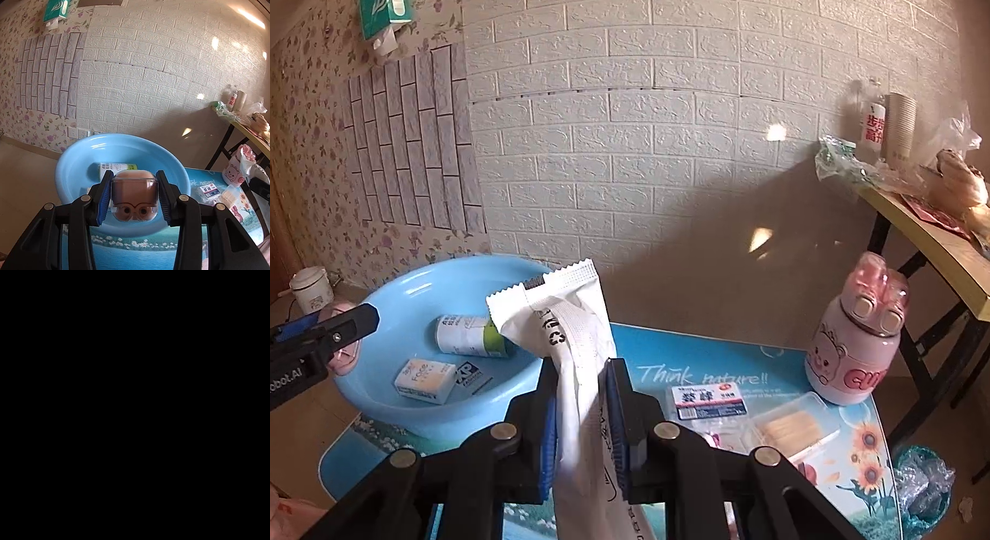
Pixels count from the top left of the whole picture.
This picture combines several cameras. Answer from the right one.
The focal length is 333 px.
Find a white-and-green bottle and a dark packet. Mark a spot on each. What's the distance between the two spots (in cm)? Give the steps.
White-and-green bottle: pixel (472, 335), depth ≈ 36.2 cm
Dark packet: pixel (472, 376), depth ≈ 35.5 cm
Difference in the image plane ≈ 4.7 cm
Depth difference = 36.2 − 35.5 = 0.7 cm
Distance = √(difference in the image plane² + depth difference²) = √(4.7² + 0.7²) = 4.8 cm
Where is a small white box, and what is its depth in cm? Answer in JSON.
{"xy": [423, 381], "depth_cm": 31.7}
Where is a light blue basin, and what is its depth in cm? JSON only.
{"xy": [390, 302], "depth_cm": 35.4}
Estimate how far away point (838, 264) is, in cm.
69.0
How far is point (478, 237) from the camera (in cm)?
101.3
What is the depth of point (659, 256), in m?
0.86
